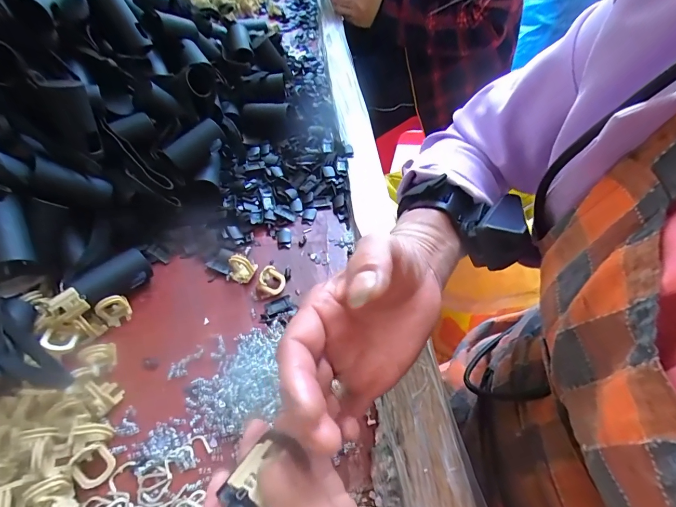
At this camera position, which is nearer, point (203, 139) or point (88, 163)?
point (88, 163)

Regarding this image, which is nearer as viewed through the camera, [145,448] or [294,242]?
[145,448]

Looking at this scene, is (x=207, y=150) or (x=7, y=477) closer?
(x=7, y=477)

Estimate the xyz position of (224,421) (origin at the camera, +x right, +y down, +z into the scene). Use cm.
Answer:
(-8.0, 11.8, 25.9)

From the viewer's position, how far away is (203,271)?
0.351 metres

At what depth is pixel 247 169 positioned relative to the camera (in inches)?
16.74

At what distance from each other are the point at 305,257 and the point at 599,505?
0.275 meters

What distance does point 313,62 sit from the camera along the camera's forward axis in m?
0.636

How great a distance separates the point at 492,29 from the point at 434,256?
2.170 feet

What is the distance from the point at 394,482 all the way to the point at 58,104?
0.381 metres

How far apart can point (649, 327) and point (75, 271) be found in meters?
0.375

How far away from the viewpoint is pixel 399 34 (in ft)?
2.464

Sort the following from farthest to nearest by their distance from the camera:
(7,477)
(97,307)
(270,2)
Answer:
1. (270,2)
2. (97,307)
3. (7,477)

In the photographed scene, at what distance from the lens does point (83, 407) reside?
0.265 meters

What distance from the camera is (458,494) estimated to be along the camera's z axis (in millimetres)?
229

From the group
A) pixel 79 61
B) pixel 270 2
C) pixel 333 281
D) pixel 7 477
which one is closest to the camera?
pixel 333 281

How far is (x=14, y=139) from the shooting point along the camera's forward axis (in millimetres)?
296

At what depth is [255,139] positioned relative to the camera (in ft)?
1.579

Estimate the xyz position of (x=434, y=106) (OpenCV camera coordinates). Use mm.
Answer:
(226, -346, 870)

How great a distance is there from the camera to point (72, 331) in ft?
0.956

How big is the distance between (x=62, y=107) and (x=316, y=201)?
0.237m

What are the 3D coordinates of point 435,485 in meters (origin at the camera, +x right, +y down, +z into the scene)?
(0.061, 0.146, 0.233)

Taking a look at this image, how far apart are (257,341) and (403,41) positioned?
0.724m
